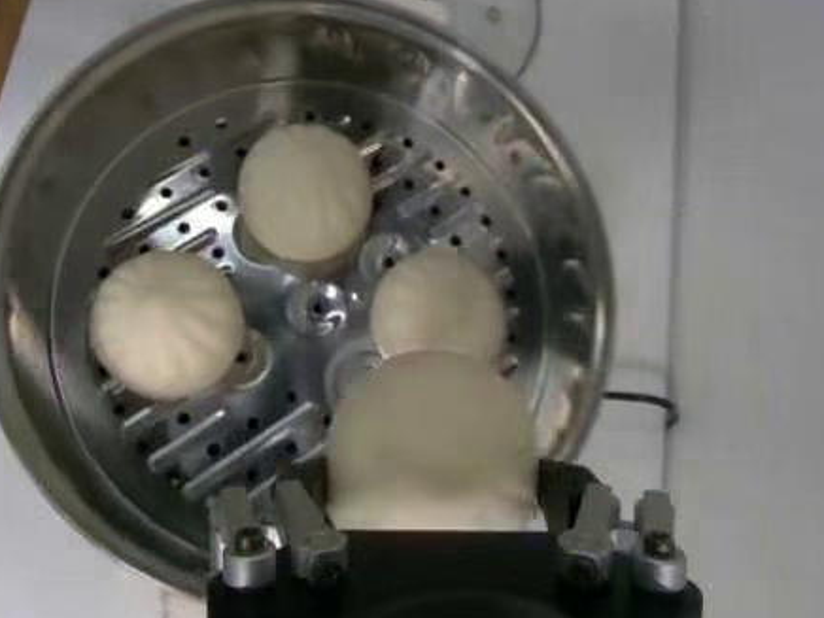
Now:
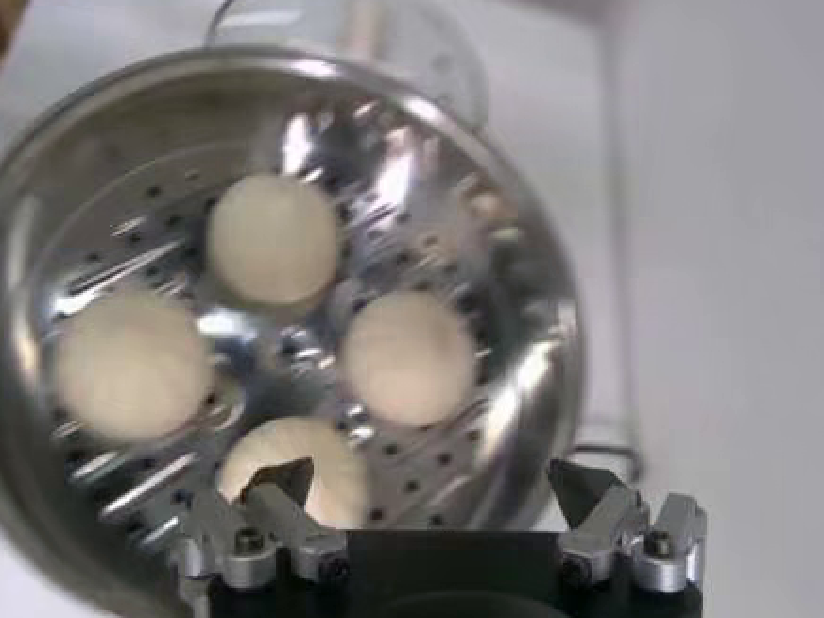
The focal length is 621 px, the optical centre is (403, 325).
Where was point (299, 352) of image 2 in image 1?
[328, 311]
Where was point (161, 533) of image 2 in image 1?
[198, 482]
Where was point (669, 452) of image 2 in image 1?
[708, 403]
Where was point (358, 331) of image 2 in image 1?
[384, 293]
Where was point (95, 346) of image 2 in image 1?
[128, 313]
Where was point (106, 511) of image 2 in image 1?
[149, 460]
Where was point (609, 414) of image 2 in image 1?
[650, 359]
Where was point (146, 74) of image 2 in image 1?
[166, 27]
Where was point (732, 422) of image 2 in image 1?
[775, 382]
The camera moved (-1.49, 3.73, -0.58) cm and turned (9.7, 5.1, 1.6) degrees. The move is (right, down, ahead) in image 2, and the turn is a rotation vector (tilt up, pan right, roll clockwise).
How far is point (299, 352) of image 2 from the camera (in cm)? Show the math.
Match in image 1: (328, 311)
Lens distortion: small
With the camera's turn undone = (328, 311) rotated by (-9.7, -5.1, -1.6) degrees = (271, 420)
Disparity in y = 420 − 352 = 68 px
Pixels from centre = 420 − 325 = 95 px
Depth = (focal length × move down − pixels from centre × move ahead) / disparity = (621 × 3.73 − 95 × (-0.58)) / 68 = (2316.33 − (-55.1)) / 68 = 2371.43 / 68 = 34.9 cm
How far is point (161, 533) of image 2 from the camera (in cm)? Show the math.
Match in image 1: (198, 482)
Lens distortion: small
With the camera's turn undone = (198, 482) rotated by (-9.7, -5.1, -1.6) degrees = (126, 615)
Disparity in y = 615 − 533 = 82 px
Pixels from centre = 615 − 325 = 290 px
Depth = (focal length × move down − pixels from centre × move ahead) / disparity = (621 × 3.73 − 290 × (-0.58)) / 82 = (2316.33 − (-168.2)) / 82 = 2484.53 / 82 = 30.3 cm
